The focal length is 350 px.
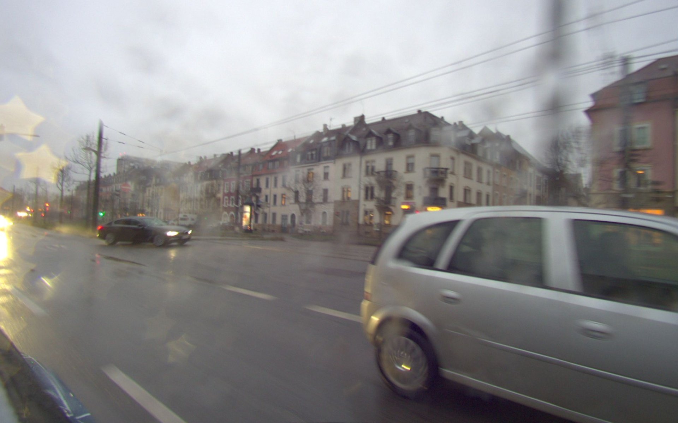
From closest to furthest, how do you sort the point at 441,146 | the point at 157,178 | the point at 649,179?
the point at 649,179, the point at 157,178, the point at 441,146

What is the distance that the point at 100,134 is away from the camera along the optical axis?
87.3ft

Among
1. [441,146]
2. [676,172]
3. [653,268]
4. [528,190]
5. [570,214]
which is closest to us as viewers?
[653,268]

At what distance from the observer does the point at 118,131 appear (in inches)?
884

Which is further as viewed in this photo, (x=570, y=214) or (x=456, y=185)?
(x=456, y=185)

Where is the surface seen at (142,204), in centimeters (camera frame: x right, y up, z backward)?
(-1423, 39, -2618)

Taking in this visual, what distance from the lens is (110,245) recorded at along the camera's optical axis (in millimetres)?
18239

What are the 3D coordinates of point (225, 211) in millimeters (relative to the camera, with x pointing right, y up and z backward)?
(-23965, -267, -77745)

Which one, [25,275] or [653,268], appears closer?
[653,268]

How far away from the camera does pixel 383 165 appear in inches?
1888

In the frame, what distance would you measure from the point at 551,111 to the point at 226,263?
10088 mm

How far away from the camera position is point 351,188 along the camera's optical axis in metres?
51.6

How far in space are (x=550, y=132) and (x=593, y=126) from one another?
3356cm

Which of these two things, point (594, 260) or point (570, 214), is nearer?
point (594, 260)

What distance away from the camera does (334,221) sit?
176 ft

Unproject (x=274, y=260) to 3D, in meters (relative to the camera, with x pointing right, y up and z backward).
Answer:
(-2.16, -1.78, -12.84)

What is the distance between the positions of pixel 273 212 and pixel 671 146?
2102 inches

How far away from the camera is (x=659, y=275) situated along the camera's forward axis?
1.99 metres

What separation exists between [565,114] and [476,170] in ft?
159

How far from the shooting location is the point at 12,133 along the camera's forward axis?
19.1m

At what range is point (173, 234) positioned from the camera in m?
18.1

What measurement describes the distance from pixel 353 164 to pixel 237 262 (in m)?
40.6

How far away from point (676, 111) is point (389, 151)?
2756 centimetres
